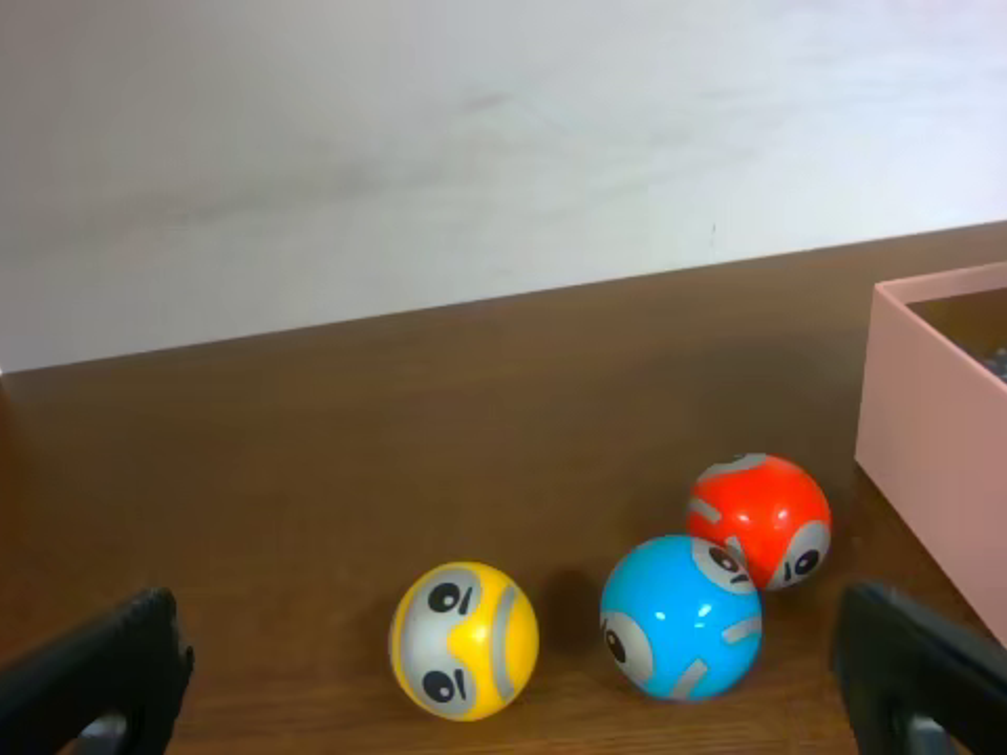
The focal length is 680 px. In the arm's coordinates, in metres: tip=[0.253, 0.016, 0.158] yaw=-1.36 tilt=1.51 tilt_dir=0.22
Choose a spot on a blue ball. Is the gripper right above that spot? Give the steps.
Blue ball: at (678, 617)
Where the gripper would land: below the image
Gap right in the image ≈ 0.038 m
Gap up in the image ≈ 0.096 m
Image right, in the arm's axes = (cos(yaw), sin(yaw)) = (cos(-1.36), sin(-1.36)) = (0.209, -0.978)
Image up, in the arm's axes = (-sin(yaw), cos(yaw)) = (0.978, 0.209)
Move = gap right · image right + gap up · image up = 0.038 · (0.209, -0.978) + 0.096 · (0.978, 0.209) = (0.102, -0.017) m
Target = tip + move = (0.253, 0.016) + (0.102, -0.017) = (0.355, -0.001) m
Length of the move = √(0.102² + (-0.017)²) = 0.103 m
Lined up (within 0.02 m)? 0.103 ≥ 0.02, so no
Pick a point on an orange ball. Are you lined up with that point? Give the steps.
Orange ball: at (758, 510)
Where the gripper would land: below the image
Gap right in the image ≈ 0.079 m
Gap up in the image ≈ 0.145 m
Image right, in the arm's axes = (cos(yaw), sin(yaw)) = (cos(-1.36), sin(-1.36)) = (0.209, -0.978)
Image up, in the arm's axes = (-sin(yaw), cos(yaw)) = (0.978, 0.209)
Move = gap right · image right + gap up · image up = 0.079 · (0.209, -0.978) + 0.145 · (0.978, 0.209) = (0.158, -0.047) m
Target = tip + move = (0.253, 0.016) + (0.158, -0.047) = (0.411, -0.031) m
Length of the move = √(0.158² + (-0.047)²) = 0.165 m
Lined up (within 0.02 m)? 0.165 ≥ 0.02, so no
